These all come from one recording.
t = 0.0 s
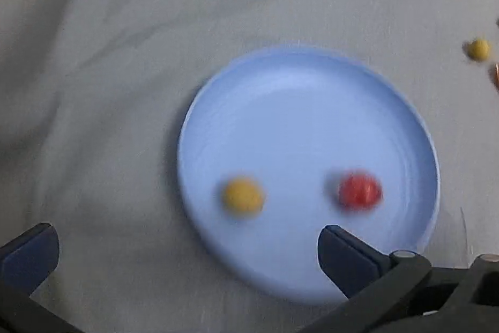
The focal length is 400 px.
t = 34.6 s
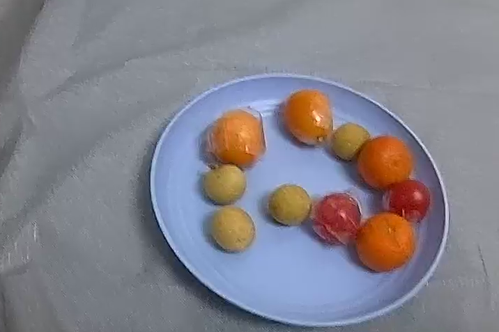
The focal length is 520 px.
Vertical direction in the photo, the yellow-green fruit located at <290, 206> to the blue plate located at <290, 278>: down.
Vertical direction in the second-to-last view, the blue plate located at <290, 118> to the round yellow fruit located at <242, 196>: down.
